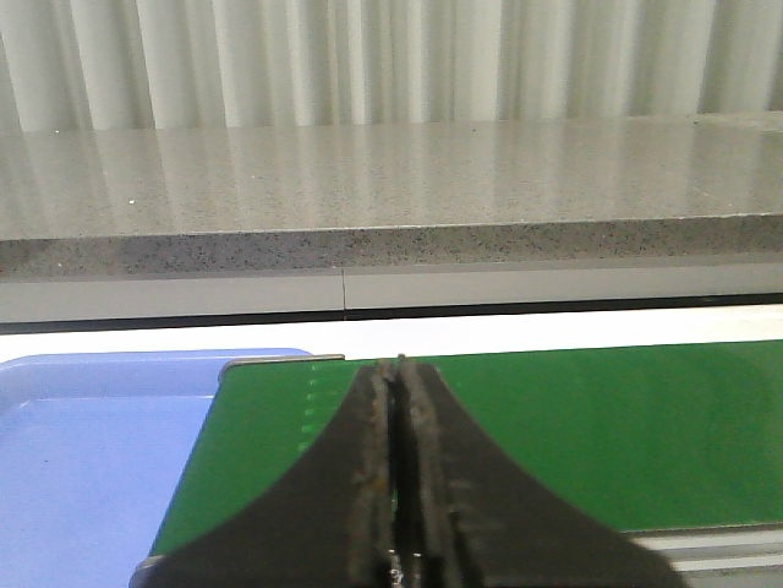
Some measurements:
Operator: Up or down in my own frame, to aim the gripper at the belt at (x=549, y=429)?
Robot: down
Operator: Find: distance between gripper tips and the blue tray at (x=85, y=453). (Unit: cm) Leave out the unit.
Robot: 34.0
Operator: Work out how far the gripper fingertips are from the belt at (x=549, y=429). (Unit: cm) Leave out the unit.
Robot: 21.6
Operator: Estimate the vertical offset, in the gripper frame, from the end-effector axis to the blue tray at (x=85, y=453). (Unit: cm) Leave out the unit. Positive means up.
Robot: -17.1
